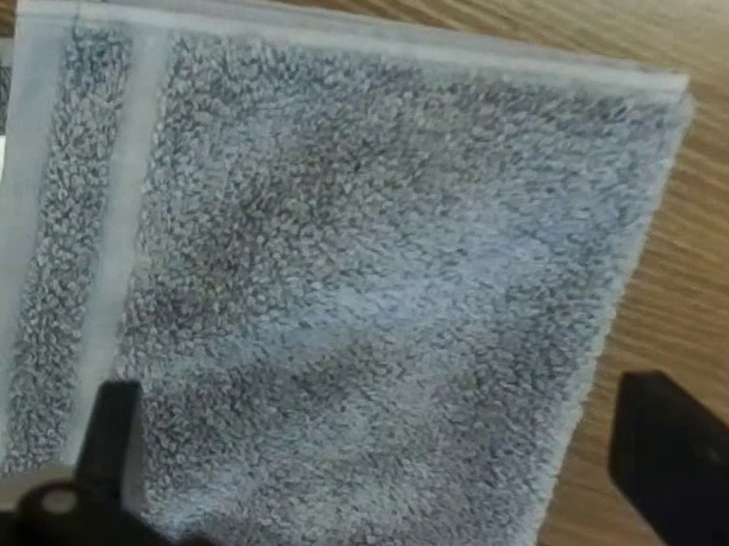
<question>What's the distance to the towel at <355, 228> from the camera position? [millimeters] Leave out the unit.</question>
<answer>252</answer>
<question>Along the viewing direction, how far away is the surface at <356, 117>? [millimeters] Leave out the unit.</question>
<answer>243</answer>
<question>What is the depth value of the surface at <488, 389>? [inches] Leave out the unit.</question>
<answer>10.7</answer>
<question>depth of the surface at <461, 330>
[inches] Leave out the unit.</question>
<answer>10.5</answer>
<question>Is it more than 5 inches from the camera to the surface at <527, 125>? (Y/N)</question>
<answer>Y</answer>
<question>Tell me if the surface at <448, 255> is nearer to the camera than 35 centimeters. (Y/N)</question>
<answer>Y</answer>
